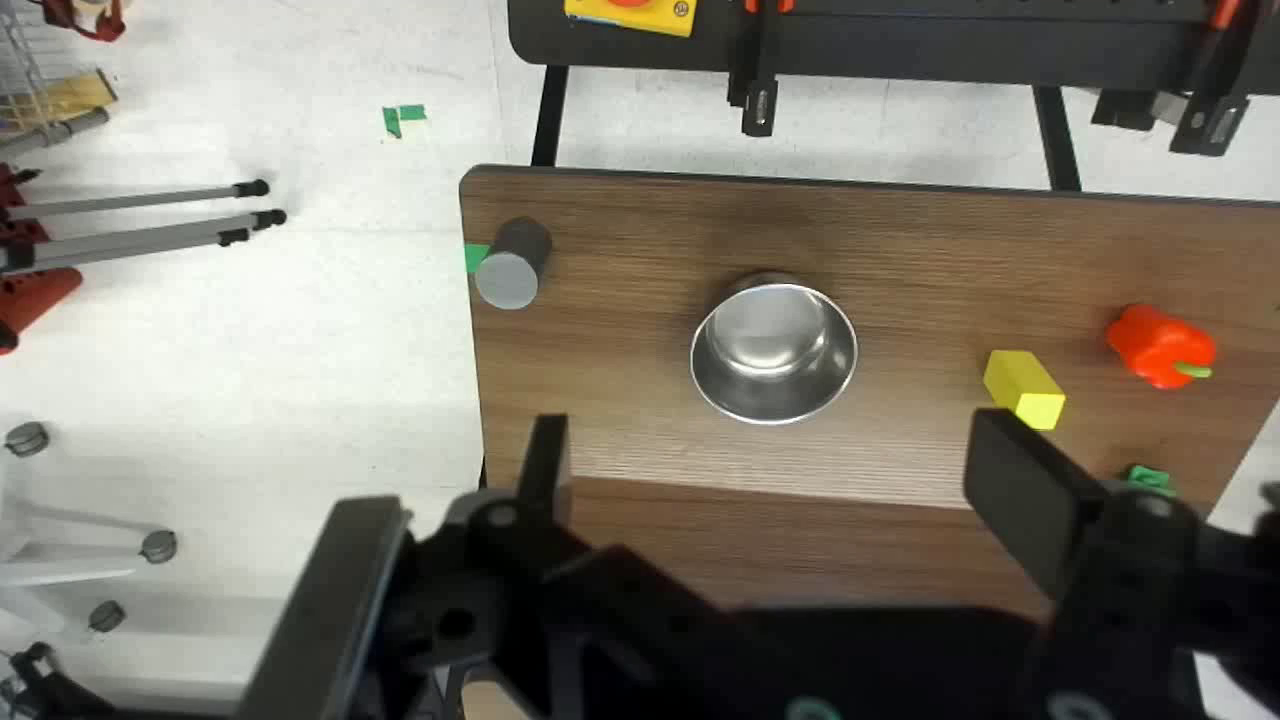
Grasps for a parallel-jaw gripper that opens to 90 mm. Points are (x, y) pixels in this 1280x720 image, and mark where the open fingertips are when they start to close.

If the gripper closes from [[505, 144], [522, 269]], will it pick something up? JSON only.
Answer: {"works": false, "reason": "finger_hits_object"}

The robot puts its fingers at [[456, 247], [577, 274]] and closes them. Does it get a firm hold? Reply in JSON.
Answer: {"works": true}

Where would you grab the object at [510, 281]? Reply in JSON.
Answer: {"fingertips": [[475, 242], [556, 284]]}

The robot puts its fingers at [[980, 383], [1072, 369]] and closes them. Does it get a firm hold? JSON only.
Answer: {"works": true}

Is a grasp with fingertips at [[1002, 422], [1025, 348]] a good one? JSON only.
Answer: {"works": true}

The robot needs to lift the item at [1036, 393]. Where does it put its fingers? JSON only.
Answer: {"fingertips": [[990, 408], [1065, 370]]}

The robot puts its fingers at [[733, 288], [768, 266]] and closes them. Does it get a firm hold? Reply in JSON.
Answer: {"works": false, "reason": "too_narrow"}

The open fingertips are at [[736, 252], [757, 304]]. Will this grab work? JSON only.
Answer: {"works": true}

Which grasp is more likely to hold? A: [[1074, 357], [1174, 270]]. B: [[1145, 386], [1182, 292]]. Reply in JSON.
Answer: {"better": "B", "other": "misses"}

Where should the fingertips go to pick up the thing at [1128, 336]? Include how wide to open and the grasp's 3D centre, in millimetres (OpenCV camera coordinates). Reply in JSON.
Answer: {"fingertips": [[1112, 371], [1200, 309]], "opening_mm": 68, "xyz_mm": [370, -16, 530]}

